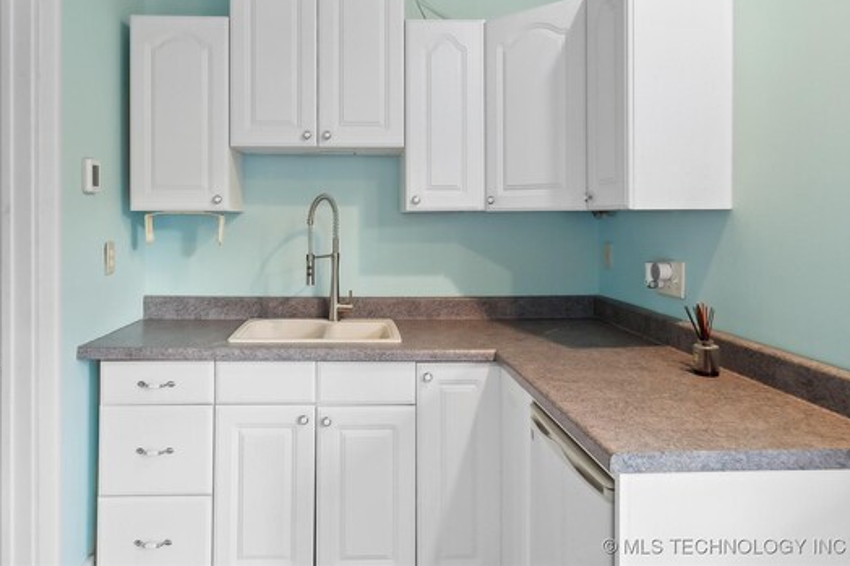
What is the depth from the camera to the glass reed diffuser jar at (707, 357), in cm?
143.7
